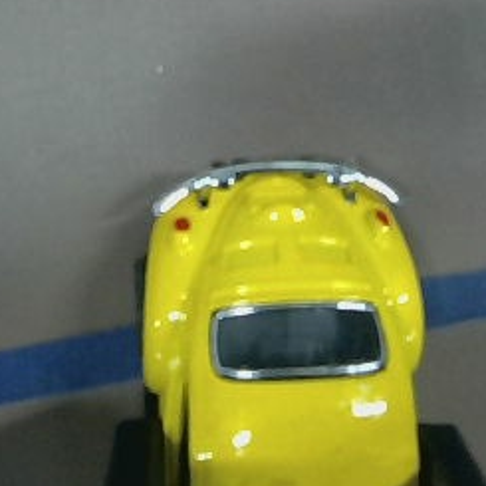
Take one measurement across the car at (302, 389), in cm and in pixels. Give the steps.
Physical span: about 4.2 cm
Endpoints: (147, 389), (411, 389)
Span in pixels = 411 - 147 = 264 px
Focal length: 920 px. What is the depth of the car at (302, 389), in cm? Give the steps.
Depth = focal length * physical span / span in pixels = 920 * 4.2 / 264 = 14.6 cm
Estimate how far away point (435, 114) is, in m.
0.156
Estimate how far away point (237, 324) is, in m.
0.139
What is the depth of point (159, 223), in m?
0.156
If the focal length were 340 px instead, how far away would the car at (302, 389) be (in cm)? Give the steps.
Depth = focal length * physical span / span in pixels = 340 * 4.2 / 264 = 5.4 cm
